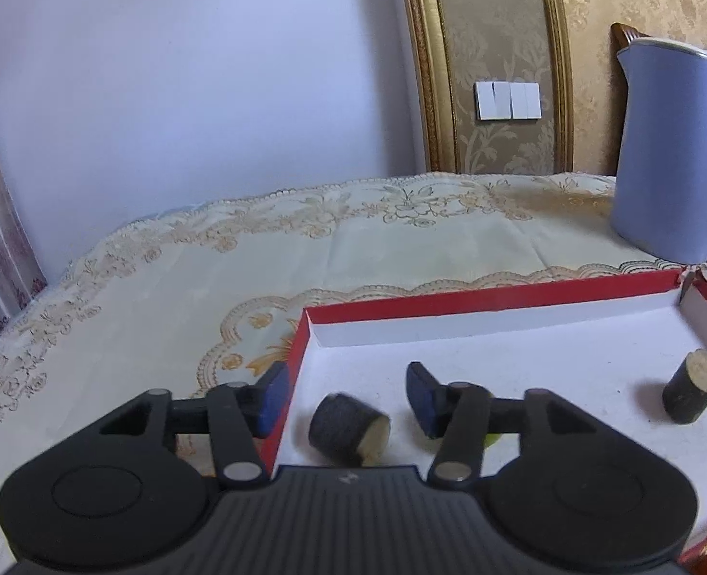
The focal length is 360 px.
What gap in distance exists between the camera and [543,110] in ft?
2.314

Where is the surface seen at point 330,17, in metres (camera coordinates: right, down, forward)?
(-0.049, -0.611, 0.646)

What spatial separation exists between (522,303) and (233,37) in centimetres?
81.4

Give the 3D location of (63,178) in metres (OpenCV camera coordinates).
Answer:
(-0.817, -0.303, 0.733)

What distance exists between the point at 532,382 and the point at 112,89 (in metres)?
1.008

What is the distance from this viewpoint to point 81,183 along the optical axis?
75.2cm

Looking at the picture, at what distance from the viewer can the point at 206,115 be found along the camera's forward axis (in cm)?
73.2

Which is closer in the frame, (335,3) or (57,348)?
(57,348)

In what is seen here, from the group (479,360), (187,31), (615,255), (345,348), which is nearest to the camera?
(479,360)

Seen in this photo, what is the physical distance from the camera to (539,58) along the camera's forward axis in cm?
63.7

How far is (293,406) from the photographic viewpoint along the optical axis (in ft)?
0.645

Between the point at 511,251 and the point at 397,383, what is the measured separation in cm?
19.5

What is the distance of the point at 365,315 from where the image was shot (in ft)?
0.783

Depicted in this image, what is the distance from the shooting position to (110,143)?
717 millimetres

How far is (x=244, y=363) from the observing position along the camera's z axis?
25.1 cm

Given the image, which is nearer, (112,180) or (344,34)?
(344,34)

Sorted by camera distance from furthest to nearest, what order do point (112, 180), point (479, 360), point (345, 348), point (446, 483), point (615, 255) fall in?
point (112, 180) > point (615, 255) > point (345, 348) > point (479, 360) > point (446, 483)

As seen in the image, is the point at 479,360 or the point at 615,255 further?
the point at 615,255

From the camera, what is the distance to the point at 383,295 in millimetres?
300

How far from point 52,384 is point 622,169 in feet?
2.106

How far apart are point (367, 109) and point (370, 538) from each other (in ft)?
2.811

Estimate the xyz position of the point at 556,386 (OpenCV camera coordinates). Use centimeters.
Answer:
(12.3, 6.0, 18.7)

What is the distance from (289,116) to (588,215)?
2.181 feet
